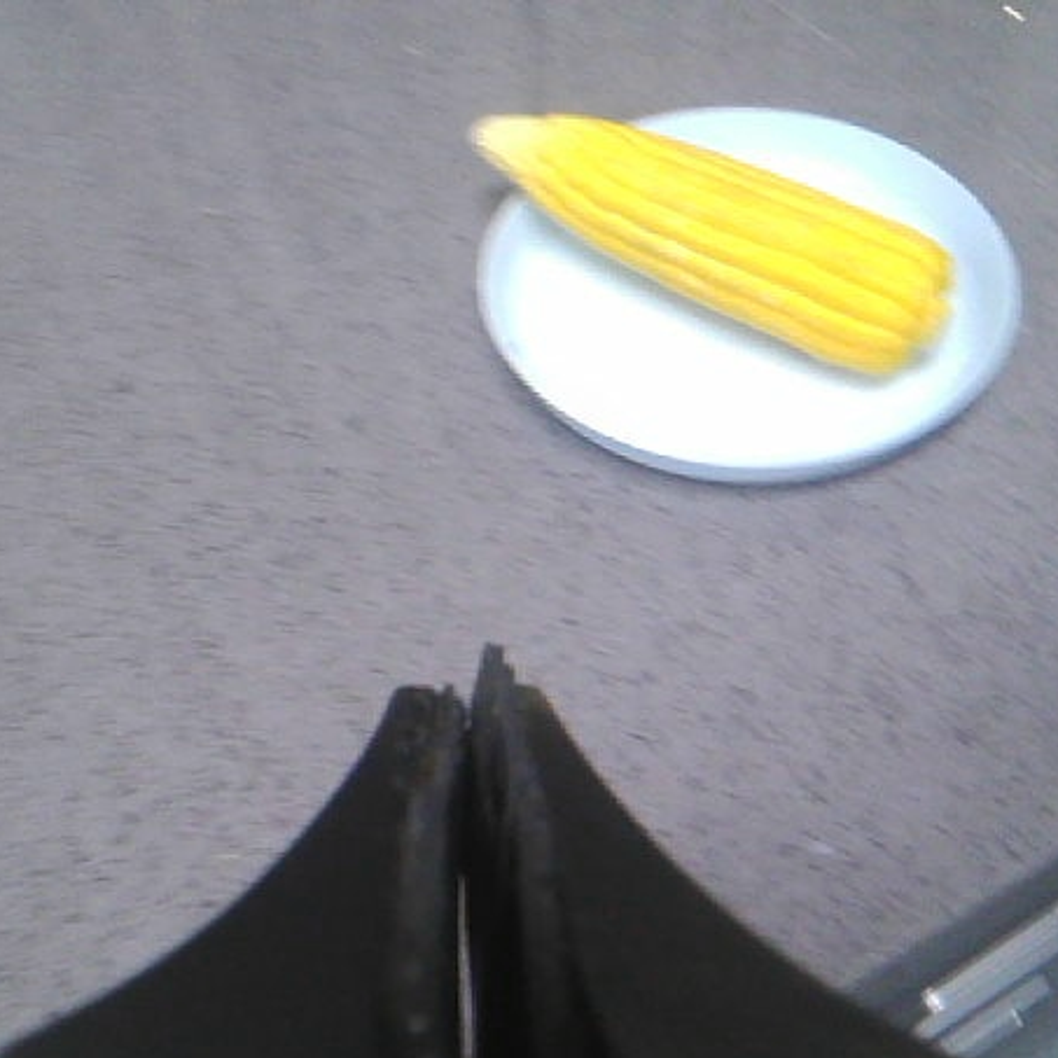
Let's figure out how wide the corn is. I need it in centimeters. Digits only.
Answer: 5
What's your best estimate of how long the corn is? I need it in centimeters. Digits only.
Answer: 19
